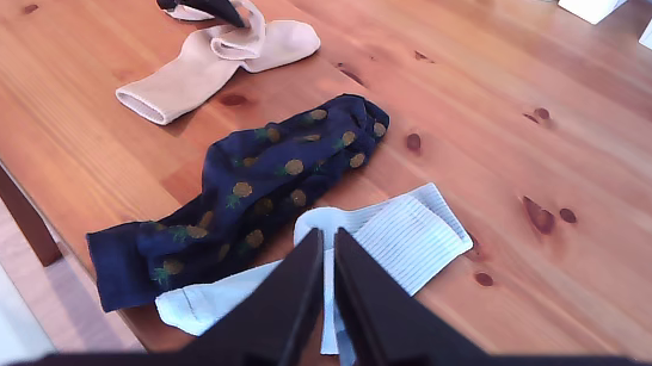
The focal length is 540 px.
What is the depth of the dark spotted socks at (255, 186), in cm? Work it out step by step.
Physical size ≈ 28.8 cm
Edges: (100, 299), (372, 102)
Apparent size = √((372 - 100)² + (299 - 102)²) = 336 px
Depth = focal length × physical size / apparent size = 540 × 28.8 / 336 = 46.3 cm
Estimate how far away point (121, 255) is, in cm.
37.6
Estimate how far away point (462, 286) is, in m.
0.426
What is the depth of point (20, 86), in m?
0.548
